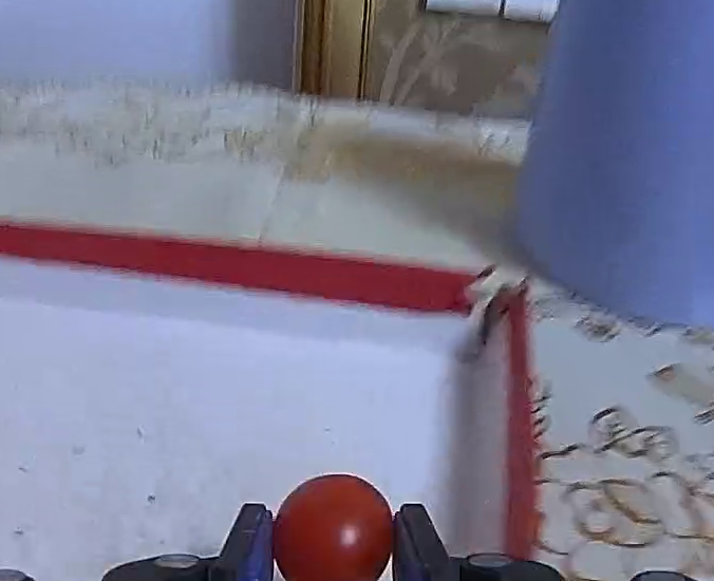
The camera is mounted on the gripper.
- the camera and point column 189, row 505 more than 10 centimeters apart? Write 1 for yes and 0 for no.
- 1
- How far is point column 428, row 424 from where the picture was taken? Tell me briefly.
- It's roughly 26.1 centimeters from the lens.
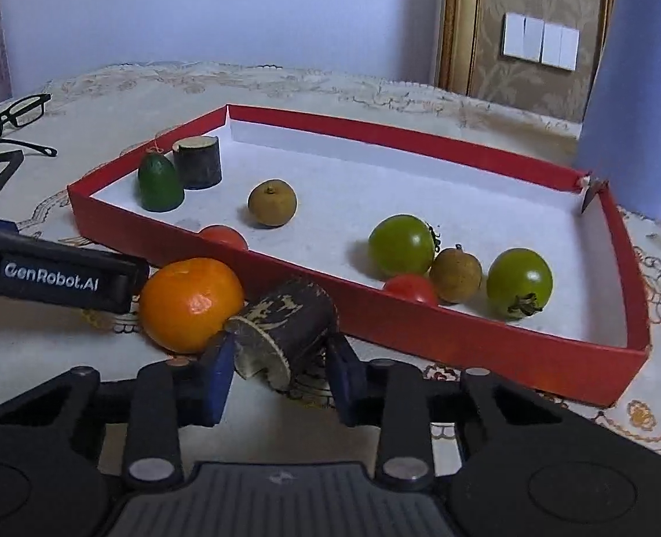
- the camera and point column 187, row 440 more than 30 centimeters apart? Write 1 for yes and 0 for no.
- 0
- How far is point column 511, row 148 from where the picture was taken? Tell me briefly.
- It's roughly 41.8 centimeters from the lens.
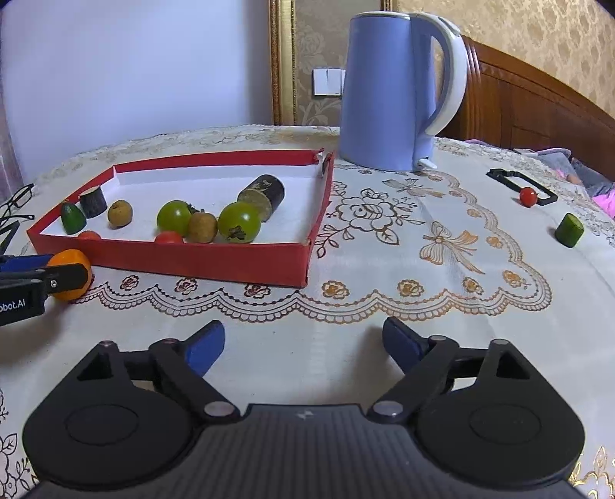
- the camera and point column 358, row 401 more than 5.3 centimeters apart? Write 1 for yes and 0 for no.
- 1
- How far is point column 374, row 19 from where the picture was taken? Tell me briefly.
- It's roughly 26.7 centimeters from the lens.
